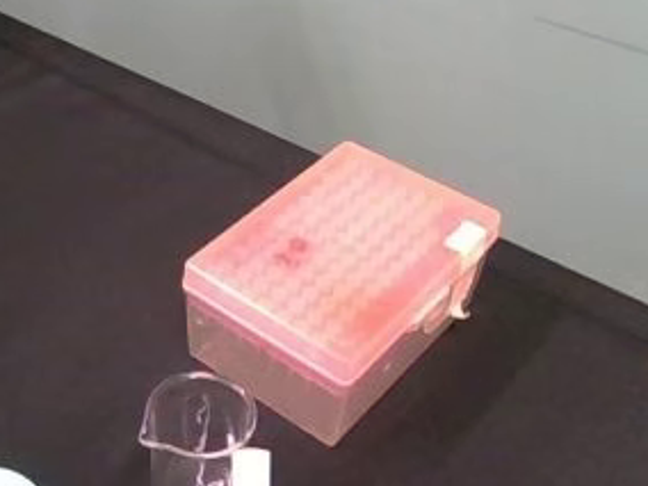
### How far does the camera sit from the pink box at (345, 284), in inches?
About 14.2 inches from the camera.

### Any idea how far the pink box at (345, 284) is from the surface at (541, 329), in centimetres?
Roughly 11.4 centimetres.

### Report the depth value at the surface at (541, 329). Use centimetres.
About 42.7 centimetres from the camera.

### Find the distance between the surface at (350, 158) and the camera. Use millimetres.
About 420 millimetres.

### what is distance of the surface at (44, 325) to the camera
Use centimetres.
Maybe 39.8 centimetres.

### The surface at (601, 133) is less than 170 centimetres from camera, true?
yes

